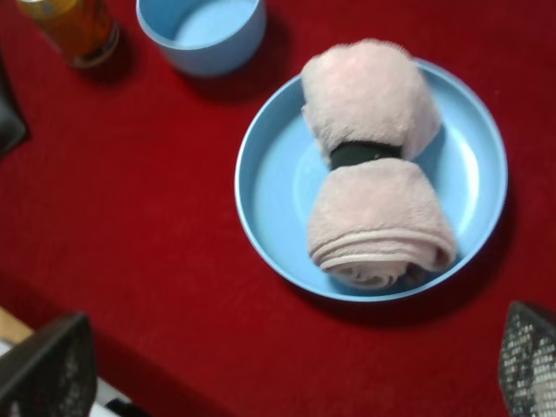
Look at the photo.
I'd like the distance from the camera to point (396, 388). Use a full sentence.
The camera is separated from point (396, 388) by 39.4 centimeters.
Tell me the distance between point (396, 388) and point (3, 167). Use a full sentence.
The direct distance between point (396, 388) and point (3, 167) works out to 40.1 centimeters.
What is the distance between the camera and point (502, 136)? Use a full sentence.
The depth of point (502, 136) is 44.4 centimeters.
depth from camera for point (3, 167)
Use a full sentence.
Along the camera's viewing axis, point (3, 167) is 50.4 centimeters out.
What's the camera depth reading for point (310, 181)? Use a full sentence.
Along the camera's viewing axis, point (310, 181) is 45.1 centimeters out.
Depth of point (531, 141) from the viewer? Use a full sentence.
Seen from the camera, point (531, 141) lies at a depth of 43.9 centimeters.
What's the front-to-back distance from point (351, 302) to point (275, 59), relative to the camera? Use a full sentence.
From the camera, point (275, 59) is more distant than point (351, 302) by 8.0 centimeters.
